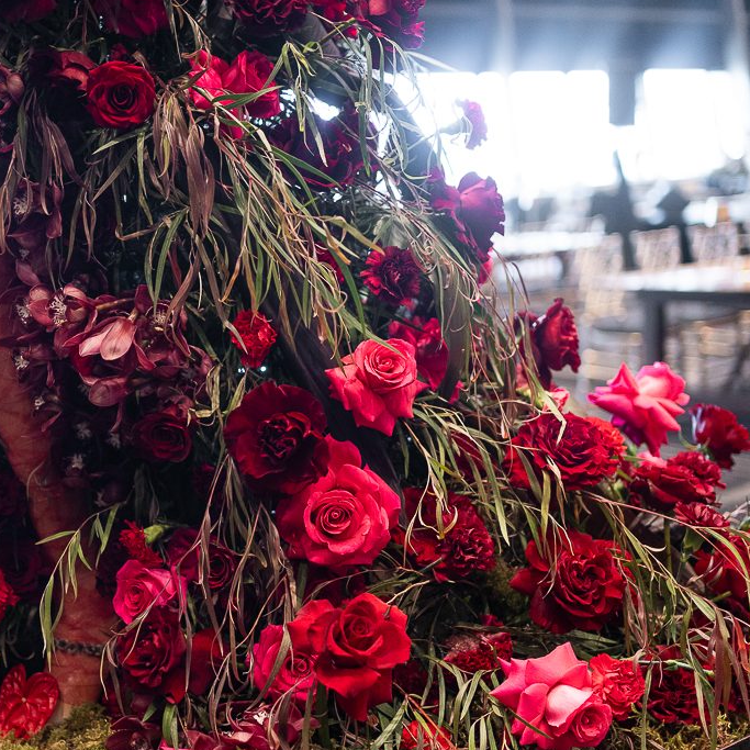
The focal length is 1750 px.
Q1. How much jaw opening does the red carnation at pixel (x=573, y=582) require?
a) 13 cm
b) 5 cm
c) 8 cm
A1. c) 8 cm

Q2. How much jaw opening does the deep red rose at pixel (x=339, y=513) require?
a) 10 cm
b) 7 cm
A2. b) 7 cm

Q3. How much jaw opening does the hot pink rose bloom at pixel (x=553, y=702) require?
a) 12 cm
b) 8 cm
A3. b) 8 cm

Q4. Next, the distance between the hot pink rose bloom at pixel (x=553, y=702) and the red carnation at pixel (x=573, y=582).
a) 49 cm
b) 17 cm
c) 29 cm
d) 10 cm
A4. d) 10 cm

